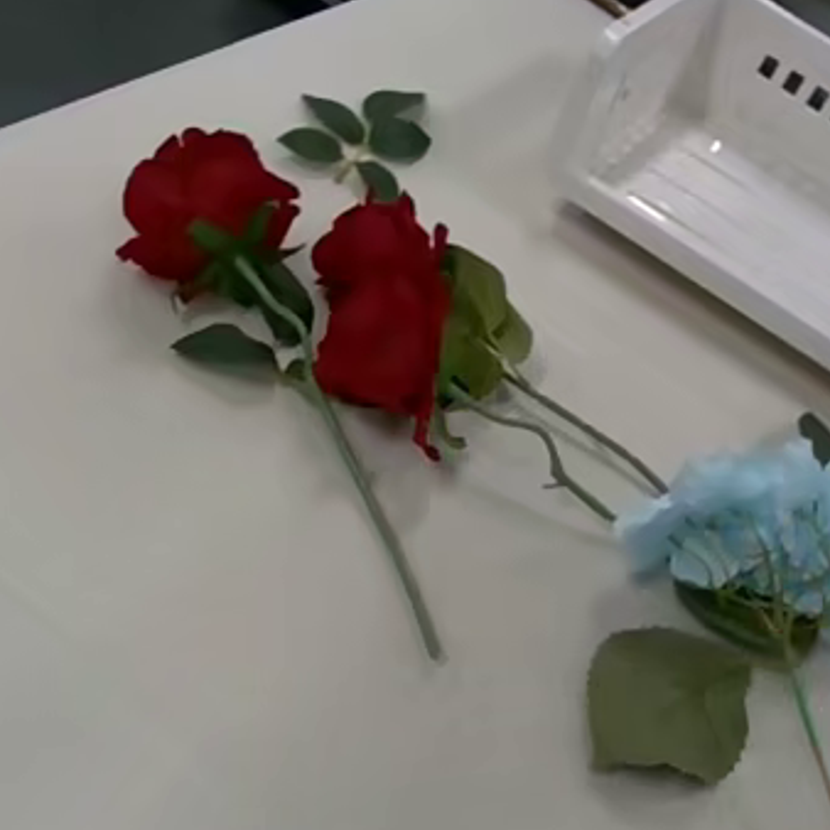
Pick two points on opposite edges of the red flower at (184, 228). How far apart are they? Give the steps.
Real size ≈ 8.6 cm
Edge pixels: (143, 268), (259, 158)
Size in pixels = √((259 − 143)² + (268 − 158)²) = 160 px
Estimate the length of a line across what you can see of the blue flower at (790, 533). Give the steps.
Real size ≈ 8.1 cm
Edge pixels: (761, 610), (818, 463)
Size in pixels = √((818 − 761)² + (610 − 463)²) = 158 px
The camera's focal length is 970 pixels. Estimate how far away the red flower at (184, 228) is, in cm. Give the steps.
Distance = focal length × real size / size in pixels = 970 × 8.6 / 160 = 52.1 cm
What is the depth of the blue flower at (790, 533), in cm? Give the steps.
Distance = focal length × real size / size in pixels = 970 × 8.1 / 158 = 49.7 cm
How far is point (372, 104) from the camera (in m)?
0.703
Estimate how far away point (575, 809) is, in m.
0.431
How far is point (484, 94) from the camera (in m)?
0.772
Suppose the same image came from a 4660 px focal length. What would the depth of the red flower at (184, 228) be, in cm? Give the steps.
Distance = focal length × real size / size in pixels = 4660 × 8.6 / 160 = 250.5 cm
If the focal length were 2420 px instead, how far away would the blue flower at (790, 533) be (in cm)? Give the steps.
Distance = focal length × real size / size in pixels = 2420 × 8.1 / 158 = 124.1 cm
